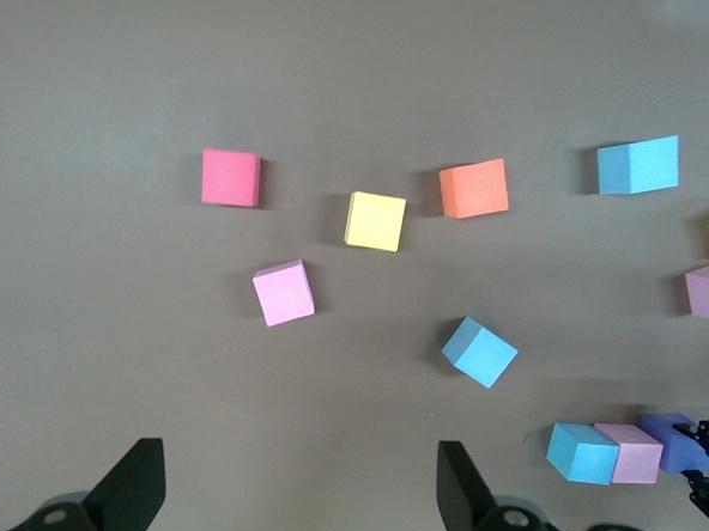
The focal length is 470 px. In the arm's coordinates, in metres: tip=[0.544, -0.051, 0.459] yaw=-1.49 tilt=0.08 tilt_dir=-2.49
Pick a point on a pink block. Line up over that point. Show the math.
Pink block: pixel (282, 286)
Going straight down, the gripper lands at: (305, 291)
Error right in the picture ≈ -0.029 m
Error up in the picture ≈ 0.007 m
Picture right, in the arm's axes = (cos(yaw), sin(yaw)) = (cos(-1.49), sin(-1.49)) = (0.081, -0.997)
Picture up, in the arm's axes = (-sin(yaw), cos(yaw)) = (0.997, 0.081)
Move = error right × picture right + error up × picture up = -0.029 × (0.081, -0.997) + 0.007 × (0.997, 0.081) = (0.005, 0.029) m
New position = tip + move = (0.544, -0.051) + (0.005, 0.029) = (0.549, -0.022) m
Length of the move = √(0.005² + 0.029²) = 0.029 m
Lined up before the move (within 0.02 m)? 0.029 ≥ 0.02, so no
